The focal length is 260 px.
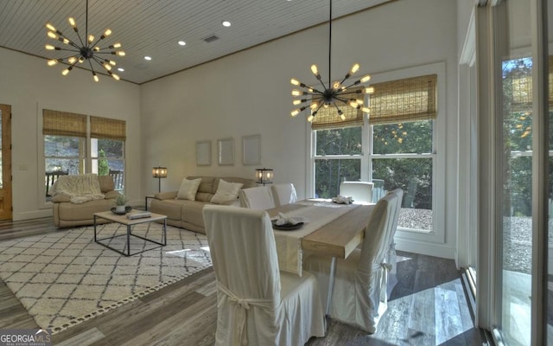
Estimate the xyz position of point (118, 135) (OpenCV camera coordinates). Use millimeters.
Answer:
(-4466, -1064, 7367)

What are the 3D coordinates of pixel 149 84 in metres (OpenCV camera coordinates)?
(-3.71, -2.58, 7.58)

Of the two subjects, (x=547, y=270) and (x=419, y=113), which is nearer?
(x=547, y=270)

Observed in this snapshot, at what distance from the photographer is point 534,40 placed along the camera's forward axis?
3.95ft

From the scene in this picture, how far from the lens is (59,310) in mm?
2178

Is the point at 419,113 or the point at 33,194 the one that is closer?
the point at 419,113

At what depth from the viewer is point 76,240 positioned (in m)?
4.08

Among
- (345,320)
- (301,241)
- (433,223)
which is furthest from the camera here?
(433,223)

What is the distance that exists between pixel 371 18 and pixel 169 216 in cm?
495

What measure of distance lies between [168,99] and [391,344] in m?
7.23

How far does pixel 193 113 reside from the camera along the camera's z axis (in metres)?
6.58

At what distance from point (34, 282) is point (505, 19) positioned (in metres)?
4.64

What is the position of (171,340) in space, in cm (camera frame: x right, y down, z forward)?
(-74, 117, 183)

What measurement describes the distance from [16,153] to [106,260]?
4.50m

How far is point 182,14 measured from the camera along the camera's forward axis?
4258mm

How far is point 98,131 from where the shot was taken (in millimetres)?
6918

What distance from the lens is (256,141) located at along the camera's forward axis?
17.6 feet

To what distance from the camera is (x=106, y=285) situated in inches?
104

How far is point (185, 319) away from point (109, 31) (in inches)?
136

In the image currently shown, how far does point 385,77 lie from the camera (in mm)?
3910

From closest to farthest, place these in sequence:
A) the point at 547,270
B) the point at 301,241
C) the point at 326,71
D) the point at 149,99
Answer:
the point at 547,270, the point at 301,241, the point at 326,71, the point at 149,99

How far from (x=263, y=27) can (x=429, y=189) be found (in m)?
3.84

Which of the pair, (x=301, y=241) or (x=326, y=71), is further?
(x=326, y=71)
